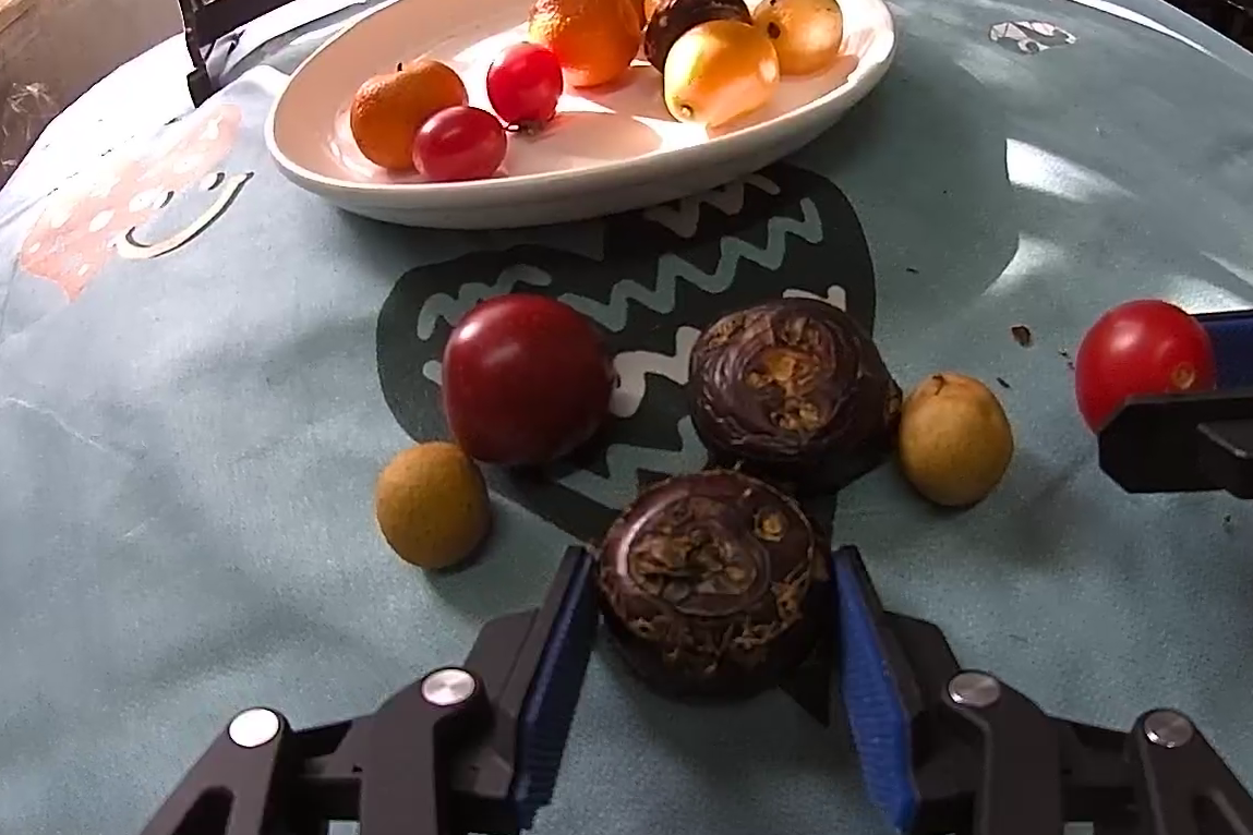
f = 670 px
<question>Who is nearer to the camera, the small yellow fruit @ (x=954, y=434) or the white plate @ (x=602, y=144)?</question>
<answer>the small yellow fruit</answer>
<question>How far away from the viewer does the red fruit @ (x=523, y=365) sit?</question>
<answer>5.2 inches</answer>
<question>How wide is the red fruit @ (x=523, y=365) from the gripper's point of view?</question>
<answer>1.4 inches</answer>
